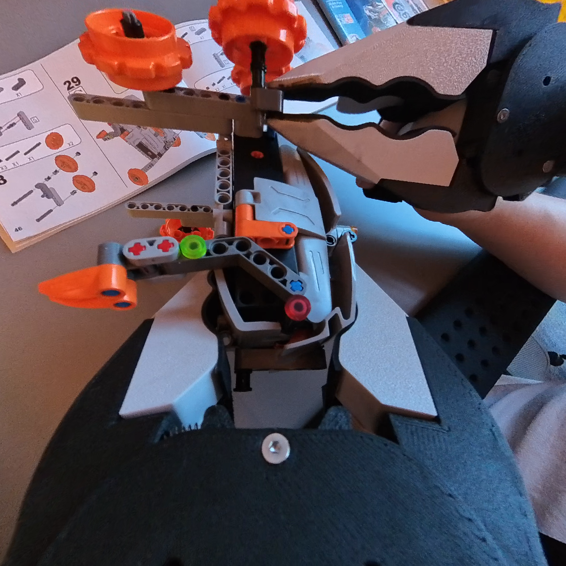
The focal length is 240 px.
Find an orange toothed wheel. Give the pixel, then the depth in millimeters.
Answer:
(131, 49), 85 millimeters

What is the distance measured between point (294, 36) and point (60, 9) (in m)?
0.258

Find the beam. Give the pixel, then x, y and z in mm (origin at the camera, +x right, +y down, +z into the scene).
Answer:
(153, 110), at (-61, -81, 111)

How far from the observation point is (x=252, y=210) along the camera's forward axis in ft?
0.308

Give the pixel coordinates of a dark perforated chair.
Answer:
(478, 330)

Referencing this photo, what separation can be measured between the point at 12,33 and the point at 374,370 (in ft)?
1.160

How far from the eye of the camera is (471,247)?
0.285 metres

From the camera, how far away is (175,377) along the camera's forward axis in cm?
6.9

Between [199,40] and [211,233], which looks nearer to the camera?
[211,233]

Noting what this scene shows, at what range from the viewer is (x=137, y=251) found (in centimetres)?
7.2

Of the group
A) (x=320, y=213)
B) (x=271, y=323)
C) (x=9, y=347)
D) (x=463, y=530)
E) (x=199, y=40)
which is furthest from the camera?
(x=199, y=40)

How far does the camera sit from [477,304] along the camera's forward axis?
9.67 inches

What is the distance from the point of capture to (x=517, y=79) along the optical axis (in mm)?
111

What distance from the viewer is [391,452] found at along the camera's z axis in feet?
0.162

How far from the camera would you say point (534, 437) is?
0.671 ft

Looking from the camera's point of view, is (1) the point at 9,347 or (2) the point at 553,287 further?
(2) the point at 553,287

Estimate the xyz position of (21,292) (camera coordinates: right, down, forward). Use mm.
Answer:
(-181, 7, 165)

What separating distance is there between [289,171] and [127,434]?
0.119 metres

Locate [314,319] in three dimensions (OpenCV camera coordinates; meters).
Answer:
(0.011, 0.013, 0.083)

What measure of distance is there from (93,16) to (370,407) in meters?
0.158
